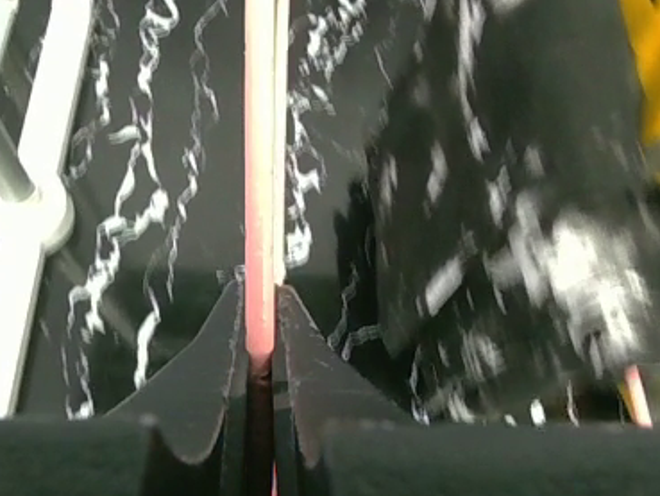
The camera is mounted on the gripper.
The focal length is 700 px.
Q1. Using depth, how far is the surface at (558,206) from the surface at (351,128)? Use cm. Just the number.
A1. 30.7

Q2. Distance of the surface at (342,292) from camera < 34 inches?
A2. yes

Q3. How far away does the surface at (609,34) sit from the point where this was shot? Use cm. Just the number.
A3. 27.1

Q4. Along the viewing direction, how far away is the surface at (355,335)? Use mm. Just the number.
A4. 486

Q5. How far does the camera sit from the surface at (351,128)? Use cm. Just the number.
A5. 54.1

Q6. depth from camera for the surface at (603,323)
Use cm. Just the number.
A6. 24.2

